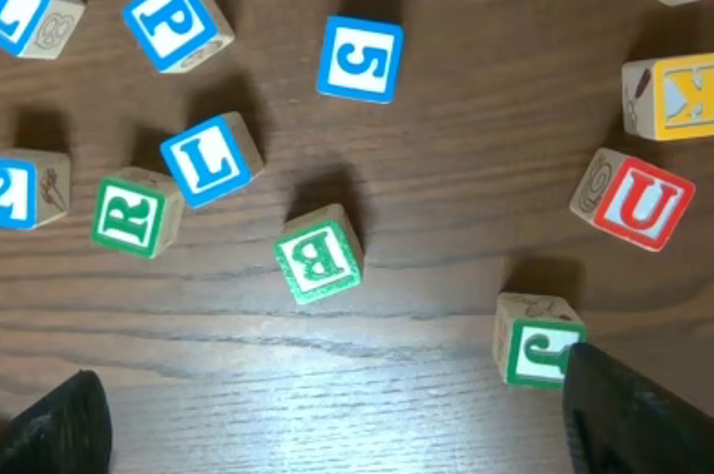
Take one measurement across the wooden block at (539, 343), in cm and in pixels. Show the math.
Real size ≈ 3.9 cm
Endpoints: (536, 387), (543, 296)
Size in pixels = √((543 − 536)² + (387 − 296)²) = 91 px
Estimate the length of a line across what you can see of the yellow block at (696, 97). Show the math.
Real size ≈ 3.1 cm
Endpoints: (695, 56), (698, 138)
Size in pixels = √((698 − 695)² + (138 − 56)²) = 82 px
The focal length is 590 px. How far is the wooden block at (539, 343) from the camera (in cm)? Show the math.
Depth = focal length × real size / size in pixels = 590 × 3.9 / 91 = 25.3 cm
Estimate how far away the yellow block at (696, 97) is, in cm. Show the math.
Depth = focal length × real size / size in pixels = 590 × 3.1 / 82 = 22.3 cm
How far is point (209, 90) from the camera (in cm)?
26.9
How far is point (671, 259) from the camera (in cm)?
26.2
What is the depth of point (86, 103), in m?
0.276
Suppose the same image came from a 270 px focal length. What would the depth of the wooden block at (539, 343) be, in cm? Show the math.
Depth = focal length × real size / size in pixels = 270 × 3.9 / 91 = 11.6 cm
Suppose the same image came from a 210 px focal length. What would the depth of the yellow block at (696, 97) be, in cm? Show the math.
Depth = focal length × real size / size in pixels = 210 × 3.1 / 82 = 7.9 cm
